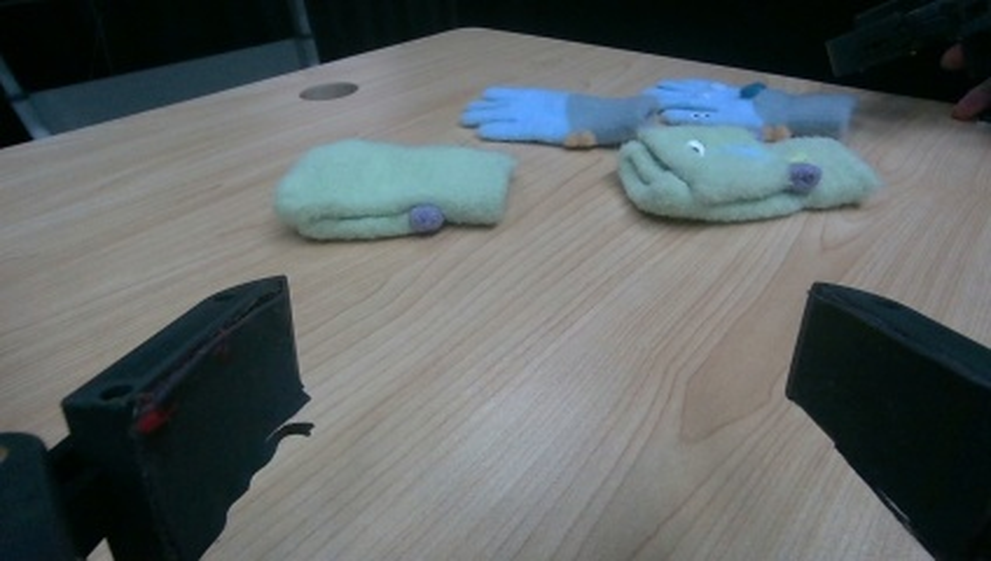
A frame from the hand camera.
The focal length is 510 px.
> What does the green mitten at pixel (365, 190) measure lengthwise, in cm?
10.6 cm
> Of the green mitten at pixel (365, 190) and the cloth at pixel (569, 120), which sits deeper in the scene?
the cloth
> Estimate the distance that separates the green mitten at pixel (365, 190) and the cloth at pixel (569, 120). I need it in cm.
15.1 cm
